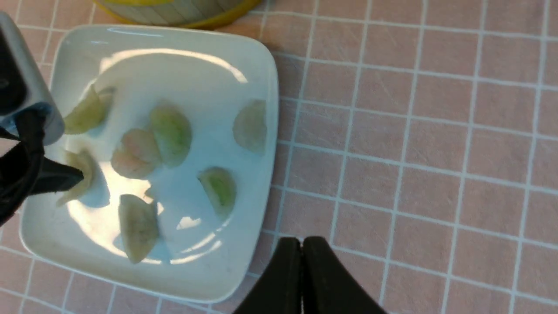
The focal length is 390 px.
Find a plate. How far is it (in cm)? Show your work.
Pixel: (206, 70)
Edge pixels: (127, 286), (183, 29)
Apparent span = sqrt((183 - 127)^2 + (286 - 29)^2) = 263 px
Real span ≈ 24.5 cm
Distance = focal length * real span / apparent span = 390 * 24.5 / 263 = 36.3 cm
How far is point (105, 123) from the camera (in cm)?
39.8
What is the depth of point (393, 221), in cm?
33.1
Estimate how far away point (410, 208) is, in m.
0.330
